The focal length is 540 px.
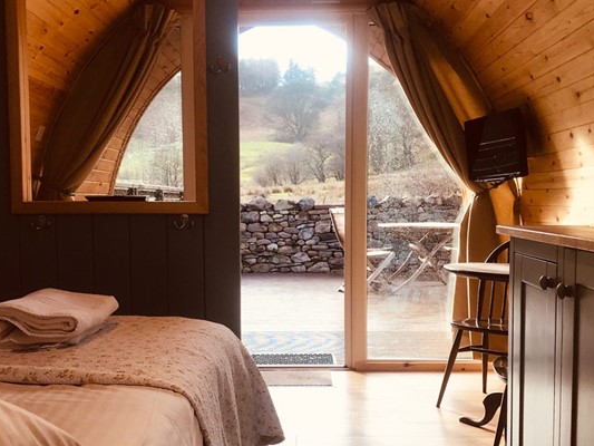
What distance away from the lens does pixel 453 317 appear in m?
3.50

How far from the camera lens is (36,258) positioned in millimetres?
2131

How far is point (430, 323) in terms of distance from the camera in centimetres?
364

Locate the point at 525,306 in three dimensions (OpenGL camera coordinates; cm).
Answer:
(74, -27, -175)

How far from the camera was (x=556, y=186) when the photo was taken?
9.49 ft

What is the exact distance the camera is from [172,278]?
7.02 ft

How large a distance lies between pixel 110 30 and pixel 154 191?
3.54 ft

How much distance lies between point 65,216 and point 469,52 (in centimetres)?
256

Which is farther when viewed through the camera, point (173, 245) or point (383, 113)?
point (383, 113)

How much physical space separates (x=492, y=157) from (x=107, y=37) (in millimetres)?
2433

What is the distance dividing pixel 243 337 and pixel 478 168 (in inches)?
91.7

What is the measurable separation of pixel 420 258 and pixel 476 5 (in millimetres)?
1588

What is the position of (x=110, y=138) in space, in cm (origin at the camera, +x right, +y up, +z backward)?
(-110, 50, -317)

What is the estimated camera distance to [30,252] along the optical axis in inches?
84.0

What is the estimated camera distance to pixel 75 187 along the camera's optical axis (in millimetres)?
2844

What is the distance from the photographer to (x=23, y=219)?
2.12 metres

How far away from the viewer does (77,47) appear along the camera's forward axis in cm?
324

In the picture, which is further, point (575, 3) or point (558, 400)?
point (575, 3)

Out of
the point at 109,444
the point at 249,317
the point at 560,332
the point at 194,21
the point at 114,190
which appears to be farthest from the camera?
the point at 249,317

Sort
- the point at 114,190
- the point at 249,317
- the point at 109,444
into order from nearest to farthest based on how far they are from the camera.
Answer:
the point at 109,444 → the point at 114,190 → the point at 249,317

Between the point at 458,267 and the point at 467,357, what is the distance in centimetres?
105

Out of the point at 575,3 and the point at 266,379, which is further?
the point at 266,379

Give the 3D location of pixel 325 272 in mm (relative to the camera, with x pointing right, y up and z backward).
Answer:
(421, -721, -7841)
